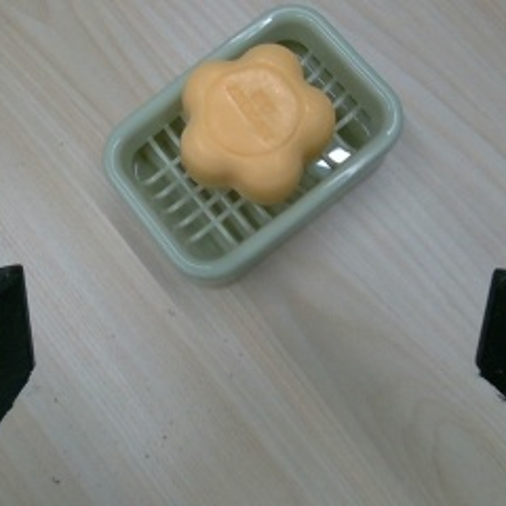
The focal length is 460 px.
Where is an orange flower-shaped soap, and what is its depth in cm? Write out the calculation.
Pixel: (258, 131)
Edges: (258, 47), (258, 203)
Size in pixels = 203 - 47 = 156 px
True size ≈ 6.5 cm
Distance = focal length · true size / size in pixels = 460 · 6.5 / 156 = 19.2 cm
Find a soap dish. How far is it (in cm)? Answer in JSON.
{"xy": [218, 232], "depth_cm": 21.3}
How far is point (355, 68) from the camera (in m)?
0.20
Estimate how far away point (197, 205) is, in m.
0.22
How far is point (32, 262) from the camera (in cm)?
23.4
